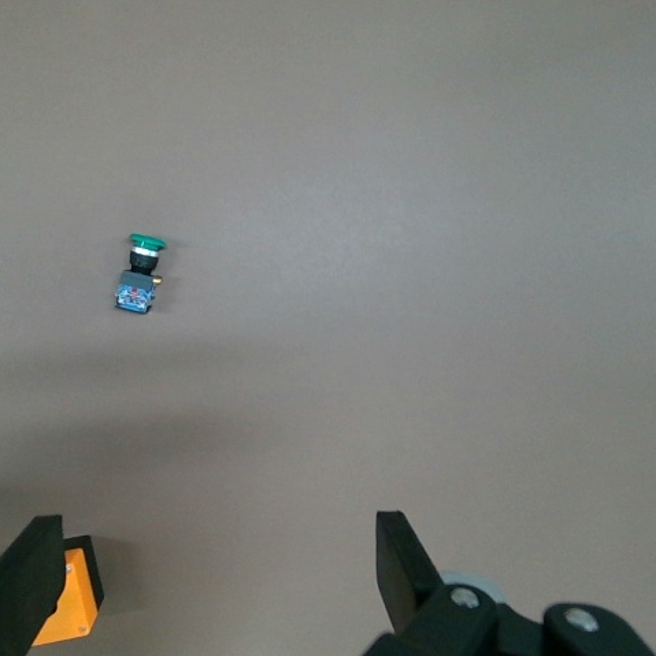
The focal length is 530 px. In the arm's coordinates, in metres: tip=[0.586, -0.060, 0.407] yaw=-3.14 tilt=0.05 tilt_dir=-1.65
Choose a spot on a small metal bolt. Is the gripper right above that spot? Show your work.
Small metal bolt: pixel (578, 618)
Spot straight below the gripper: (240, 360)
Offset right in the picture ≈ 0.068 m
Offset up in the picture ≈ 0.012 m, ignoring height (the point only appears below the landing spot because of the viewpoint)
Picture right, in the arm's axes = (cos(yaw), sin(yaw)) = (cos(-3.14), sin(-3.14)) = (-1.000, -0.002)
Picture up, in the arm's axes = (-sin(yaw), cos(yaw)) = (0.002, -1.000)
Move = offset right × picture right + offset up × picture up = 0.068 × (-1.000, -0.002) + 0.012 × (0.002, -1.000) = (-0.068, -0.012) m
Target = tip + move = (0.586, -0.060) + (-0.068, -0.012) = (0.518, -0.072) m
Distance to move = √((-0.068)² + (-0.012)²) = 0.069 m
Lined up (within 0.02 m)? 0.069 ≥ 0.02, so no
